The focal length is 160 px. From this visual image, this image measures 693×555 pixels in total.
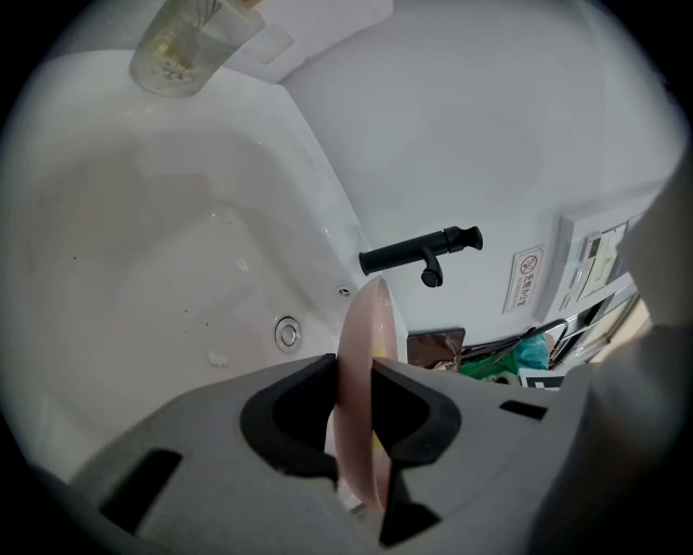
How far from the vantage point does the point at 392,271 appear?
41.7cm

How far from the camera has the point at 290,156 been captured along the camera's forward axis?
174 millimetres

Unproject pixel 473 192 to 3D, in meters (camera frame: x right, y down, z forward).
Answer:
(0.262, -0.175, 0.267)

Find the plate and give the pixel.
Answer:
[365, 337]

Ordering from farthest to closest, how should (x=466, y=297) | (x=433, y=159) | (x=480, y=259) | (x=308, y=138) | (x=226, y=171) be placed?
1. (x=466, y=297)
2. (x=480, y=259)
3. (x=433, y=159)
4. (x=308, y=138)
5. (x=226, y=171)

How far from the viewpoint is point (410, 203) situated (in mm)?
308

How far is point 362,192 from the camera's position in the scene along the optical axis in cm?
30.9

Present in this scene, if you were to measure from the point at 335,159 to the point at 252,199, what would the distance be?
0.599ft

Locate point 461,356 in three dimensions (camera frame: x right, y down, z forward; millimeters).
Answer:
(438, 303, 513)

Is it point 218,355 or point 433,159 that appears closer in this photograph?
point 218,355

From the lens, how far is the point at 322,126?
0.772 feet

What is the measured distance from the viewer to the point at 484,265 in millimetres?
362

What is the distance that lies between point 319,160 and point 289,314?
0.262 m

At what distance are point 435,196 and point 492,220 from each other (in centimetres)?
15.6

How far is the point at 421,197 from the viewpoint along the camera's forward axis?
0.297 metres

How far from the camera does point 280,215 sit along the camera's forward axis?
0.201m

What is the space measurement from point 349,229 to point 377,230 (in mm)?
102

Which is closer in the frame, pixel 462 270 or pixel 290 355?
pixel 290 355
